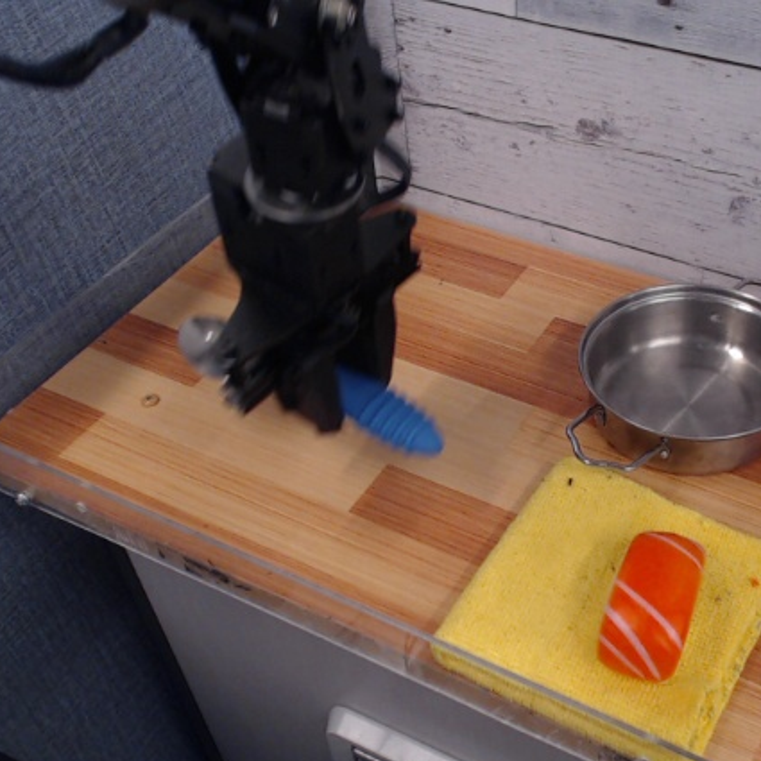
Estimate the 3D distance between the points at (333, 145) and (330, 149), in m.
0.003
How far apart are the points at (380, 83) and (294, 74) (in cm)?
2.8
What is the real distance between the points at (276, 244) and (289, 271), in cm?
1.1
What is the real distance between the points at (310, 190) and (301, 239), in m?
0.02
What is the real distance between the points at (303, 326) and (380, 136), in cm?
8.2
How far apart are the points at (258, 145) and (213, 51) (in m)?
0.03
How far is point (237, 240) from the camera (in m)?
0.40
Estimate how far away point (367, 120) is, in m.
0.35
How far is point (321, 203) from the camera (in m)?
0.36
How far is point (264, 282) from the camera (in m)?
0.40
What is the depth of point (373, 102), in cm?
35.5
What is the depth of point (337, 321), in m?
0.42
